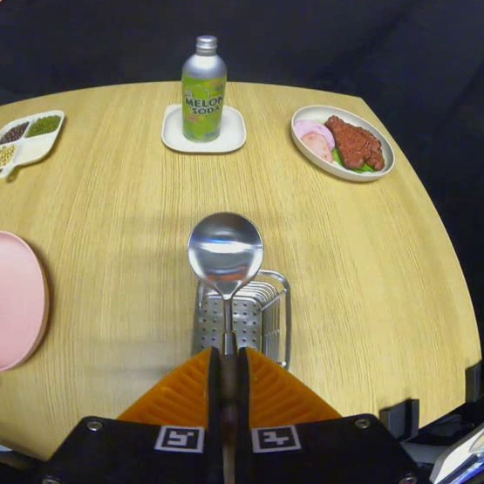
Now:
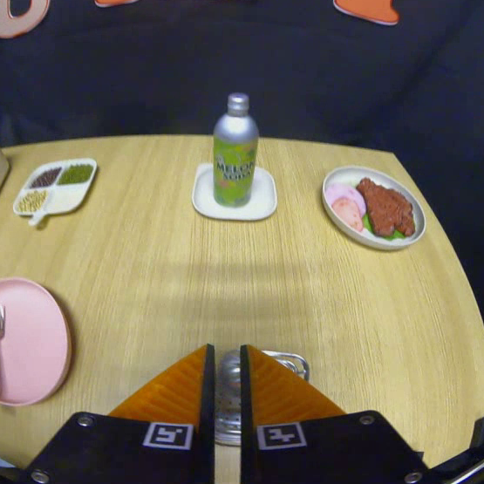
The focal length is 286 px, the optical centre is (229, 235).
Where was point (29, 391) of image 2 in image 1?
[10, 351]
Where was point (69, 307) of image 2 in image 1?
[43, 253]
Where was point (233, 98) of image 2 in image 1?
[201, 39]
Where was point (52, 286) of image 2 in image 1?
[26, 235]
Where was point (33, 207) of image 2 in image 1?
[2, 161]
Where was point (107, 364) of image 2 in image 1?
[86, 308]
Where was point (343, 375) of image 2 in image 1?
[324, 306]
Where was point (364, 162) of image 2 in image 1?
[332, 103]
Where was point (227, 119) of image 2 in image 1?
[195, 57]
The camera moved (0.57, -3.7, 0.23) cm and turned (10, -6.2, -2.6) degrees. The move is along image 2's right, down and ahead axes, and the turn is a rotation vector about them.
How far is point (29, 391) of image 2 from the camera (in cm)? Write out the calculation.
Match in image 1: (10, 351)
Lens distortion: too large to triangulate
Depth by eye ≈ 23.0 cm
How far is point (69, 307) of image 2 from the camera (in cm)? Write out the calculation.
Match in image 1: (43, 253)
Lens distortion: too large to triangulate
Depth by eye ≈ 32.5 cm
